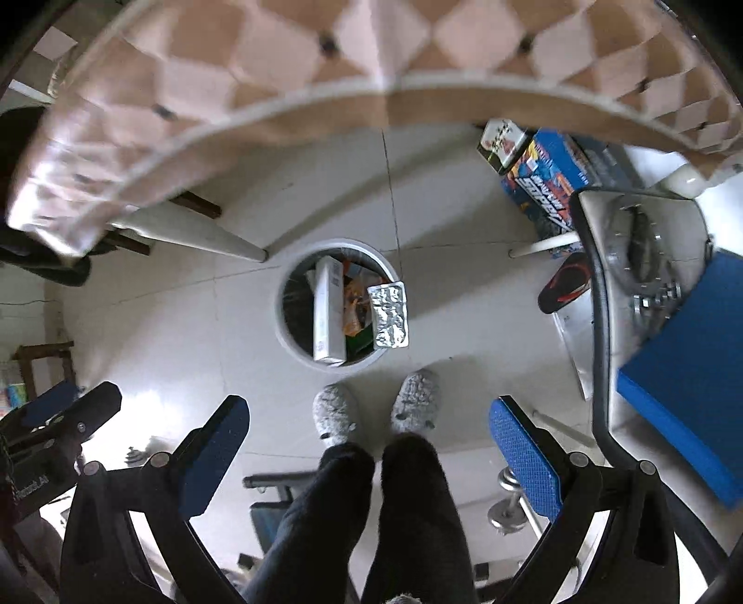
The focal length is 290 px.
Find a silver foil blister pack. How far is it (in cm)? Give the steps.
Pixel: (389, 316)
Opposite edges: (385, 283), (394, 348)
Span in pixels = sqrt((394 - 385)^2 + (348 - 283)^2) = 66 px
Actual span: about 11.3 cm
Distance = focal length * actual span / span in pixels = 290 * 11.3 / 66 = 49.7 cm
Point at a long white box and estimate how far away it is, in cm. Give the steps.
Pixel: (329, 309)
Opposite edges: (313, 310), (343, 309)
Span in pixels = sqrt((343 - 313)^2 + (310 - 309)^2) = 30 px
Actual span: about 5.6 cm
Distance = focal length * actual span / span in pixels = 290 * 5.6 / 30 = 54.1 cm
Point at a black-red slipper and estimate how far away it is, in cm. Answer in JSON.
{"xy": [564, 284], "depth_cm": 68.5}
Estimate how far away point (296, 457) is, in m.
0.797
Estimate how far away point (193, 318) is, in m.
0.835
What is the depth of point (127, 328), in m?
0.880
